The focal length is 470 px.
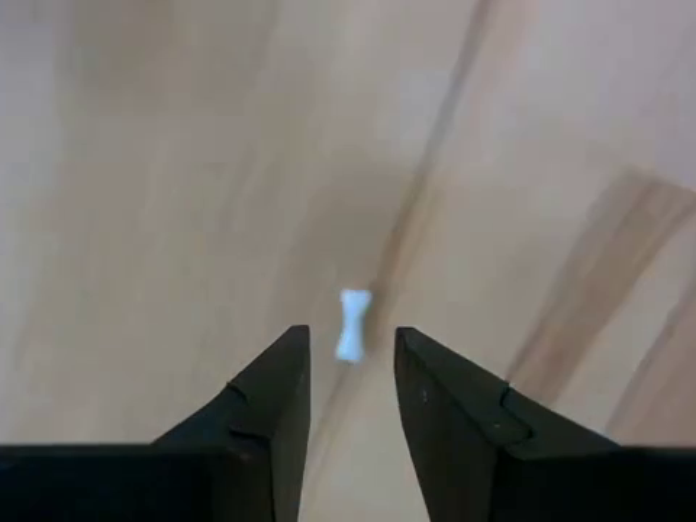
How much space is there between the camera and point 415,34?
13.8cm

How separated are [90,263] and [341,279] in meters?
0.082

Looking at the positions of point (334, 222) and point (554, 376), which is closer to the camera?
point (334, 222)

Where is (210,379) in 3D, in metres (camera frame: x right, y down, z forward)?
(-0.048, 0.042, 0.162)

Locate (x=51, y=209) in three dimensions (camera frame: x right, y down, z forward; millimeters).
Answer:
(-94, -16, 141)

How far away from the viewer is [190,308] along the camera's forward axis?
154mm

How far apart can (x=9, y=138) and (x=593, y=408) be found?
21.7 centimetres

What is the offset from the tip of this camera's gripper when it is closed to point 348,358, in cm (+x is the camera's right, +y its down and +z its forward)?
(-0.1, 1.4, 5.4)

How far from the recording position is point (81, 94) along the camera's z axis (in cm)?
13.4

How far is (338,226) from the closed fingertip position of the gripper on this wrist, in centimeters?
5.2

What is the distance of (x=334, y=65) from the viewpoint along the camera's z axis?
0.138 metres

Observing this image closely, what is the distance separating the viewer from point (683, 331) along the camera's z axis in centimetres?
17.0

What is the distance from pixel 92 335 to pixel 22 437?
5.1 cm

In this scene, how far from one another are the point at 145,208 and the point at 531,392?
5.79 inches

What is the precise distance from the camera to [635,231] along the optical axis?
6.27 inches

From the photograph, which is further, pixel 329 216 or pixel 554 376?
pixel 554 376

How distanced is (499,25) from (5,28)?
0.467ft

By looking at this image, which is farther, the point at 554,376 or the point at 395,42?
the point at 554,376

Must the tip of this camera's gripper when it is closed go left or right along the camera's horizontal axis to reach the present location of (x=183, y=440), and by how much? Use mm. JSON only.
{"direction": "left", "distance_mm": 22}

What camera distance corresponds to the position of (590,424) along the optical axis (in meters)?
0.178

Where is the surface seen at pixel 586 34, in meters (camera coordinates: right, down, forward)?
(0.069, -0.066, 0.142)

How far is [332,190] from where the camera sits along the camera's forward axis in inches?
5.81

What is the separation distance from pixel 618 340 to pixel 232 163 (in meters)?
0.144

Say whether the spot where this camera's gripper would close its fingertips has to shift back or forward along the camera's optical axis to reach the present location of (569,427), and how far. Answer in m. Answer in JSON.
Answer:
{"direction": "back", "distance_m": 0.045}

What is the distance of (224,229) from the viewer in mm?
148
